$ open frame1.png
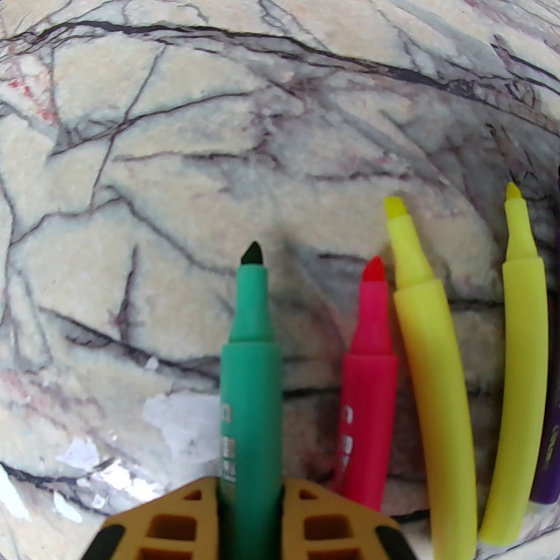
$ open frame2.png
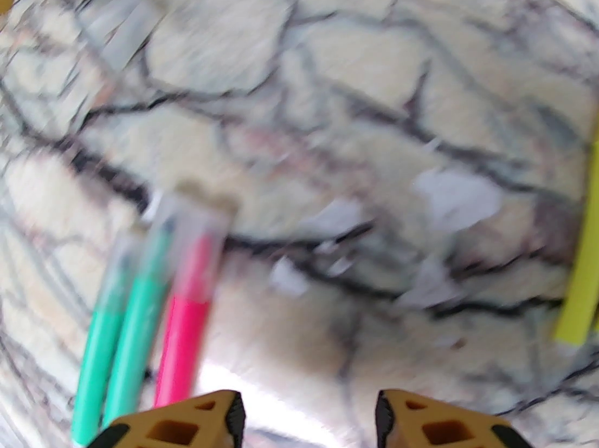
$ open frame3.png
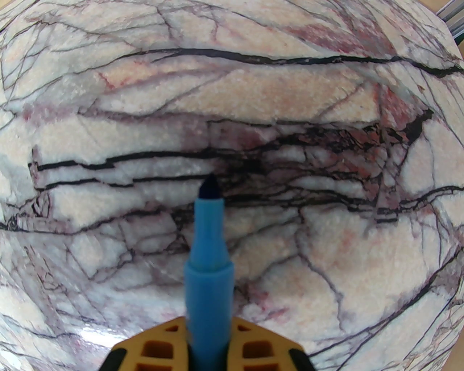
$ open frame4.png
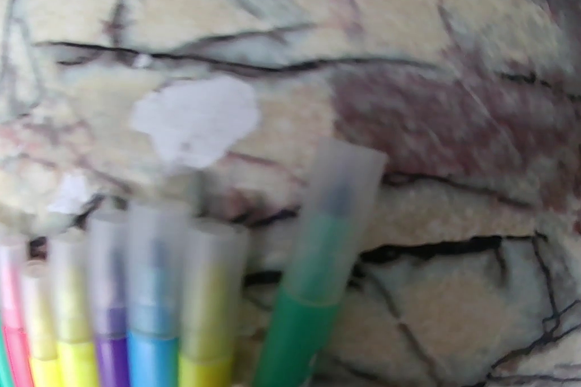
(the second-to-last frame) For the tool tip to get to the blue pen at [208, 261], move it 0.1 inches left, 1.4 inches up and 0.2 inches back.
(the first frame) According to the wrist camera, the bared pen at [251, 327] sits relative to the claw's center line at 1.5 inches up.
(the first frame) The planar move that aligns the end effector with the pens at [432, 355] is 1.8 inches right and 1.1 inches up.
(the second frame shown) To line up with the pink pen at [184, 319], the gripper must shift left.
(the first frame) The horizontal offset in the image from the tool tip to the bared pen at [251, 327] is 0.1 inches left.
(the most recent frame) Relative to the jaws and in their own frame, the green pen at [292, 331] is 0.2 inches left, 0.7 inches up and 0.1 inches forward.
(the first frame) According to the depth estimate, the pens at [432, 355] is 3.4 inches from the camera.
